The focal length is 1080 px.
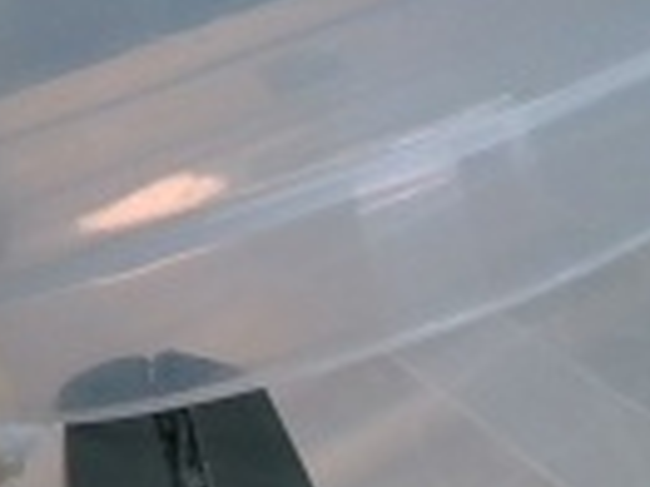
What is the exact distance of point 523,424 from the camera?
353 mm

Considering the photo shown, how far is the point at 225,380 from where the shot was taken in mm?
118

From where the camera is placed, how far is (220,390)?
0.115m

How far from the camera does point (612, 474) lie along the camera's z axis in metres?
0.343

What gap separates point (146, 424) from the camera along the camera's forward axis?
102 millimetres

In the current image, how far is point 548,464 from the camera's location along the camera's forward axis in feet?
1.122

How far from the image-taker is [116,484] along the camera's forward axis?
0.086 m

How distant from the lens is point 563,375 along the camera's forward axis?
0.371 m
